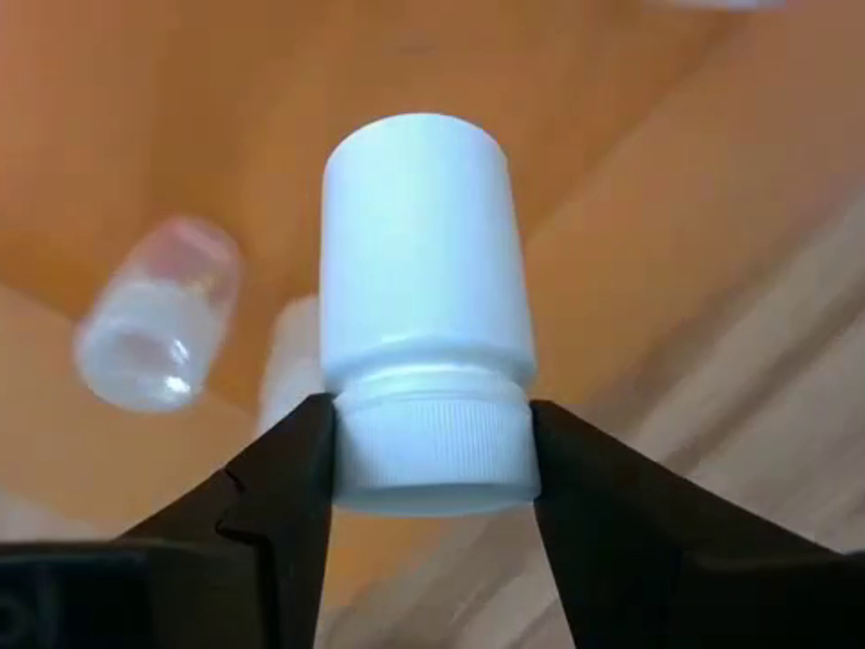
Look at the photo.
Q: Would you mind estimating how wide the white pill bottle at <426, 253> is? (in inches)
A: Around 1.5 in across.
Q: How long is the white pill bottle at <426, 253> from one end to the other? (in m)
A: I'd put the white pill bottle at <426, 253> at 0.075 m.
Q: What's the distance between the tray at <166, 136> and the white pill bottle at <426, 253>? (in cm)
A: ~12.9 cm
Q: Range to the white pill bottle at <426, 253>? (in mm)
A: Close to 102 mm.
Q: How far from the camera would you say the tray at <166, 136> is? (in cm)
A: I'd estimate 19.0 cm.
